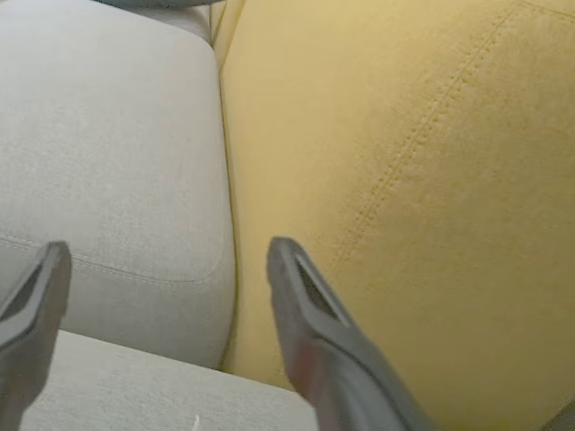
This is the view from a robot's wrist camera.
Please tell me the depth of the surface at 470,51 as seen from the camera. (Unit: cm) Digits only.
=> 37.0
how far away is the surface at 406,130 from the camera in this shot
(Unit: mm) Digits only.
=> 383
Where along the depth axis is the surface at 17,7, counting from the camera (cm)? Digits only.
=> 96.6
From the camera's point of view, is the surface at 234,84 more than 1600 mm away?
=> No.
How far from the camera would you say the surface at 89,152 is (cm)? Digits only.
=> 54.6
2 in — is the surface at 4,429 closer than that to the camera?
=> No.
